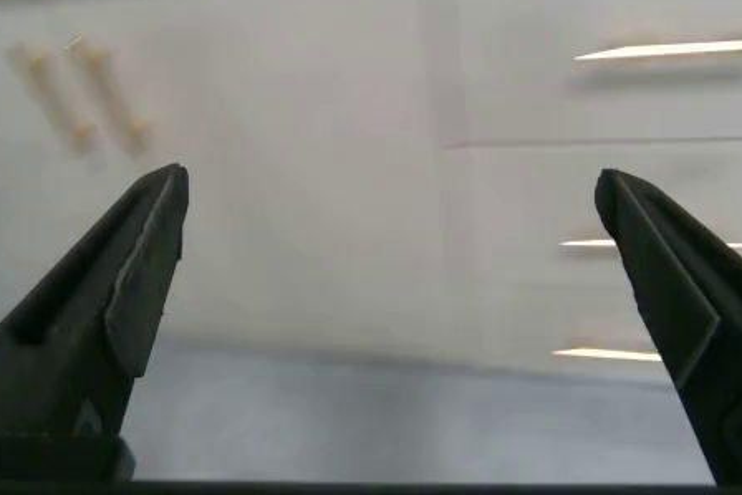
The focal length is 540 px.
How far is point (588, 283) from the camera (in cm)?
68.5
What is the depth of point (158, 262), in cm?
10.6
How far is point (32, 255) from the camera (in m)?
0.902
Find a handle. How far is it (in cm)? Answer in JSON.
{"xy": [30, 62], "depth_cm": 60.7}
